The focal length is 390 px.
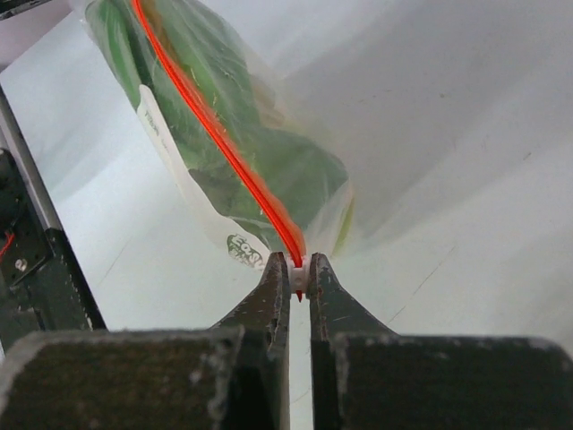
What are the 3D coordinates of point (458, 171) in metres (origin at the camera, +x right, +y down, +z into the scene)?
(0.171, -0.043, 0.374)

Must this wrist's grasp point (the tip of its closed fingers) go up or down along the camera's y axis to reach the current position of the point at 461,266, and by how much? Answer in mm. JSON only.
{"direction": "down", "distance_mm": 30}

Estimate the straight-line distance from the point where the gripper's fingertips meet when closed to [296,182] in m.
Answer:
0.045

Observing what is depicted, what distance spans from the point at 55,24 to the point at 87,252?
0.432 meters

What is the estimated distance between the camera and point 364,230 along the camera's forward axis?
1.268 ft

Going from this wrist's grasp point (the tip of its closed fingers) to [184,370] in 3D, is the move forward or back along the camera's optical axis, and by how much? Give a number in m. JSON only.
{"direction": "back", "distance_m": 0.116}

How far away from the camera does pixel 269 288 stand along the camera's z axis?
4.08 inches

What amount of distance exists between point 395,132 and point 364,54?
108 mm

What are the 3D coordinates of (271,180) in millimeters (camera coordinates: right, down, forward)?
(-6, -16, 175)

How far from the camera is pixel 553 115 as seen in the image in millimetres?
360

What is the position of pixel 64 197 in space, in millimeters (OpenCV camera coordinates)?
(-298, -23, 528)

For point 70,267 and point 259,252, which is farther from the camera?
point 70,267

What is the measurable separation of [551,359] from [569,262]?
0.368 m

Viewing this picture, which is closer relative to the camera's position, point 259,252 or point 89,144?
point 259,252

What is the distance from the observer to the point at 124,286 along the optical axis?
0.459 meters

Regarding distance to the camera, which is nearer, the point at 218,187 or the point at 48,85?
the point at 218,187

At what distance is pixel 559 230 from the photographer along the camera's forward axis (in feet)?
1.088

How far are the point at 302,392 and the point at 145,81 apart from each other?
0.609 ft

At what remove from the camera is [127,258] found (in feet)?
1.534

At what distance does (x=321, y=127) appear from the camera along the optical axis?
0.435m

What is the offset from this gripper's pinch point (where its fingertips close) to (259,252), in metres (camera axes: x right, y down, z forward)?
(-0.019, -0.001, 0.028)

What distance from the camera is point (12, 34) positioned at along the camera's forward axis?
0.652 metres

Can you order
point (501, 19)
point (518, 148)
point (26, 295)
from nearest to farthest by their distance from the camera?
1. point (518, 148)
2. point (501, 19)
3. point (26, 295)

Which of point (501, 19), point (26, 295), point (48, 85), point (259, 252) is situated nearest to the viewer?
point (259, 252)

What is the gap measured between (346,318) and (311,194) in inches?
4.06

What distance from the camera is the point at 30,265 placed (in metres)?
0.498

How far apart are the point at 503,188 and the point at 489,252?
0.064m
